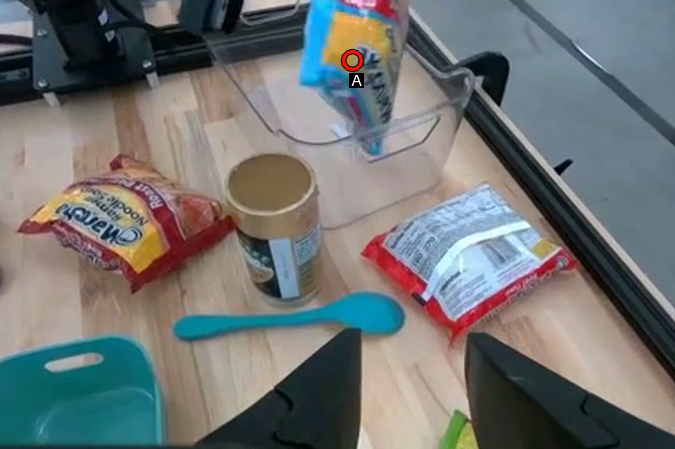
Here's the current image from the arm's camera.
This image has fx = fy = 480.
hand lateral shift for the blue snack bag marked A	Left 0.022m.
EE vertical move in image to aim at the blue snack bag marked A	Up.
